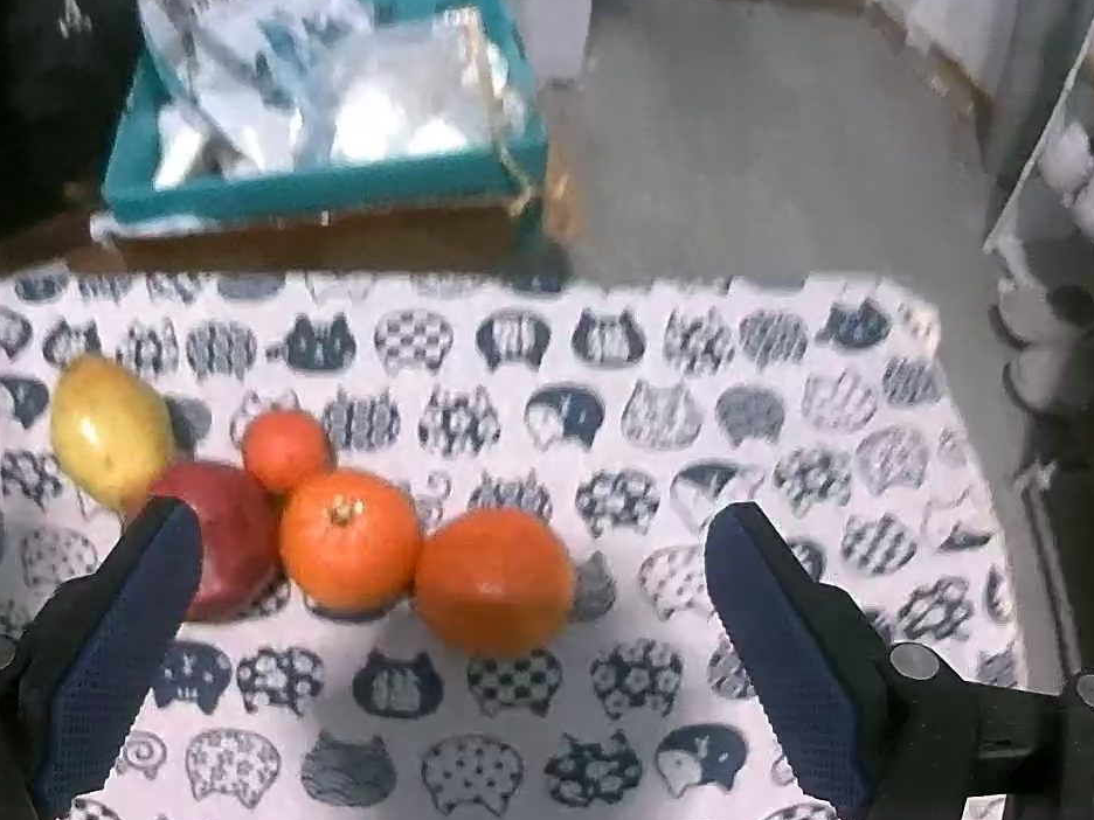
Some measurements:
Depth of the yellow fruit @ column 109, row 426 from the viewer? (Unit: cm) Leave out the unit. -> 30.2
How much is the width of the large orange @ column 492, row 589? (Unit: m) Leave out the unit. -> 0.065
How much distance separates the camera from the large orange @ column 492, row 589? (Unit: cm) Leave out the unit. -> 26.9
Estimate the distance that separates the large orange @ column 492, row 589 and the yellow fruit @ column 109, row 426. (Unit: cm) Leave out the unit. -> 18.5
